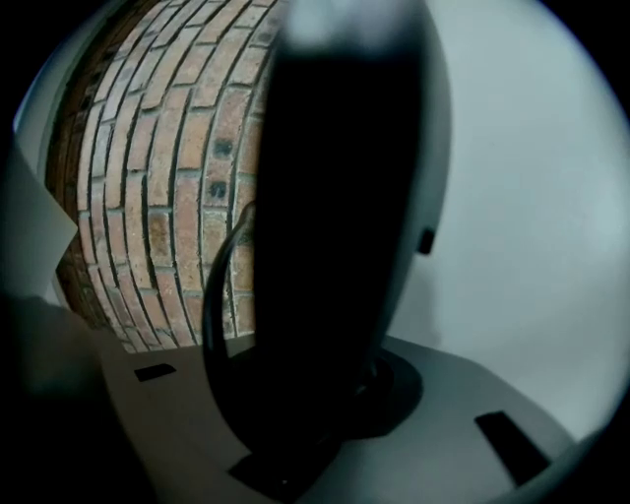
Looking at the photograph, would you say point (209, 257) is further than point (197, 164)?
Yes

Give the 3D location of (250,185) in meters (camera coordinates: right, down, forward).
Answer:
(-0.142, -0.145, 0.293)

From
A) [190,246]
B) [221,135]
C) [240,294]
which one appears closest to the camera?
[221,135]

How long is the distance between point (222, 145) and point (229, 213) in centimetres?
14.6

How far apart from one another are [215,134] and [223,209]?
162mm

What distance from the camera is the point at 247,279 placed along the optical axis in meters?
0.36

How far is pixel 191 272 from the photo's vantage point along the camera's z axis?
0.30 meters

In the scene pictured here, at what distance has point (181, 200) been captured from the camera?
0.800 ft

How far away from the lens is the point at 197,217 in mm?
269

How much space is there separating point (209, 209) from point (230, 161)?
0.359 feet

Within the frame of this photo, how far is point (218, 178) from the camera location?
26.2cm

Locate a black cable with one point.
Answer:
(215,286)

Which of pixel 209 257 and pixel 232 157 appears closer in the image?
pixel 232 157

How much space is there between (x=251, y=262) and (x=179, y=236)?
0.582 ft

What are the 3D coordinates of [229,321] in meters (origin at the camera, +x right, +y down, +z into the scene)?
(-0.248, 0.197, 0.376)

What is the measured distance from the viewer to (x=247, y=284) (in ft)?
1.20

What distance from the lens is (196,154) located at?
226mm

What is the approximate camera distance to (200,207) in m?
0.27
